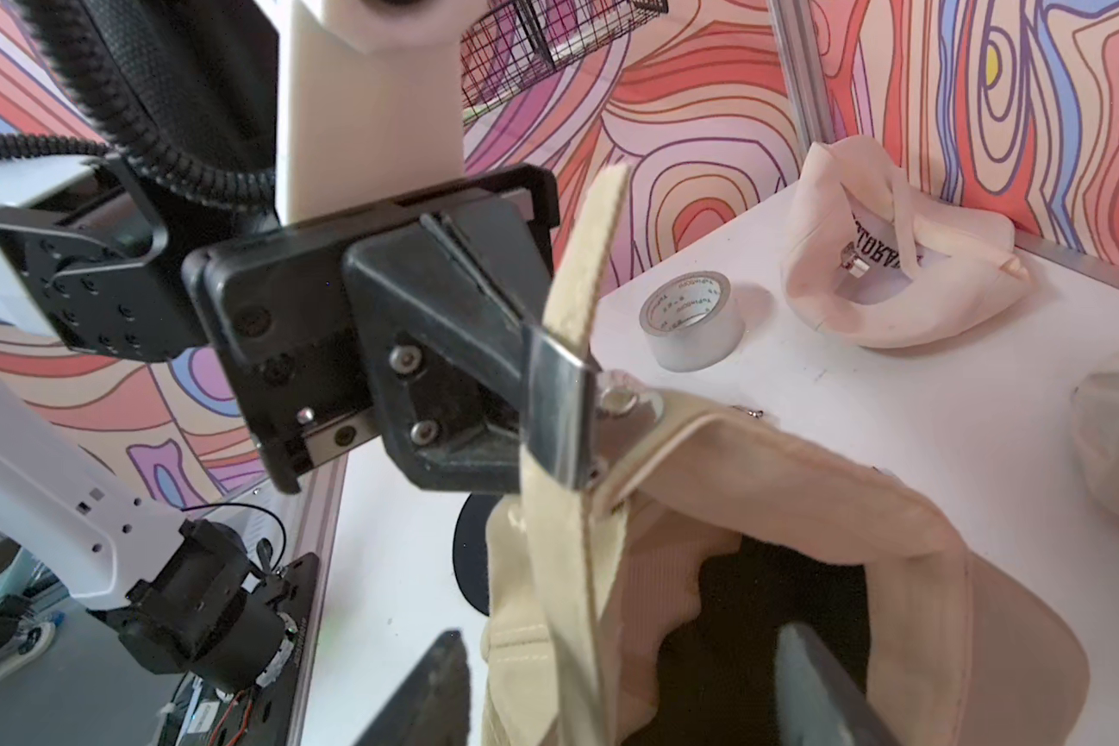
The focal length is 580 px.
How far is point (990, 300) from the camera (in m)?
0.458
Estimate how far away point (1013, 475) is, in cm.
37.9
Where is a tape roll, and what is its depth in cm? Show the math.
Location: (688, 316)
Edges: (646, 337), (736, 307)
Span in the image = √((736 - 646)² + (337 - 307)²) = 95 px
Physical span ≈ 9.2 cm
Depth = focal length × physical span / span in the image = 580 × 9.2 / 95 = 56.2 cm
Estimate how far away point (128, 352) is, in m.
0.242
